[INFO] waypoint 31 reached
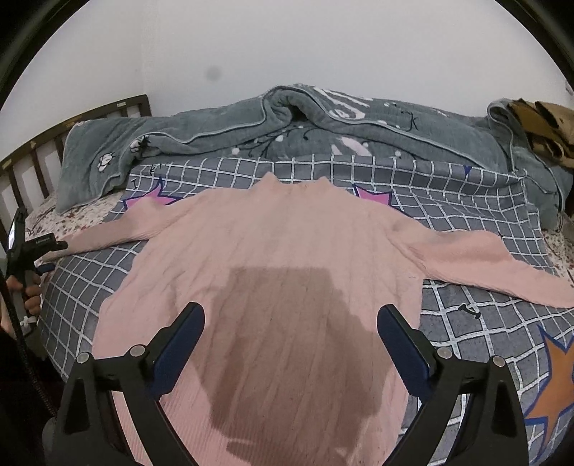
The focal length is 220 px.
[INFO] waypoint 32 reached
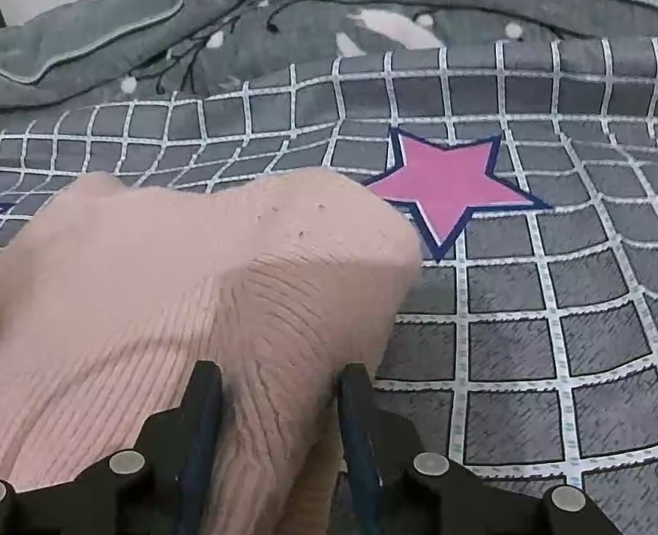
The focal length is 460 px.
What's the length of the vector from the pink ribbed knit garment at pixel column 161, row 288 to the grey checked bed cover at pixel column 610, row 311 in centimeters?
19.4

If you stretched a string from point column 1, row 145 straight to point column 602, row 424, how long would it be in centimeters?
56.8

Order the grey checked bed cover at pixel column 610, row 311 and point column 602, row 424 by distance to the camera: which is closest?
point column 602, row 424

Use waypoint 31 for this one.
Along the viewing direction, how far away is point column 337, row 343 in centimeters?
16.4

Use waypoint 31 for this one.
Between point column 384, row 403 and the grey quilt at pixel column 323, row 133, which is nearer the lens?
point column 384, row 403

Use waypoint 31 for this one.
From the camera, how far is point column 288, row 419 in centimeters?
12.2

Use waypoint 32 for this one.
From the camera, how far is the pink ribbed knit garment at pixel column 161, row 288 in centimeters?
17.3

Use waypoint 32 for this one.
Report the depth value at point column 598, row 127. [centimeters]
30.0

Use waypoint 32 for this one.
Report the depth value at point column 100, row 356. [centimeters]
14.3

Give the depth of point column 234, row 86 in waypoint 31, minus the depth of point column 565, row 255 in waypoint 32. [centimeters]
52.5

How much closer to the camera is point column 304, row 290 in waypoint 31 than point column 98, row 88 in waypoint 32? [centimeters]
21.3

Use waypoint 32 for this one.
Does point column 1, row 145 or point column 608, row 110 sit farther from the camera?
point column 1, row 145

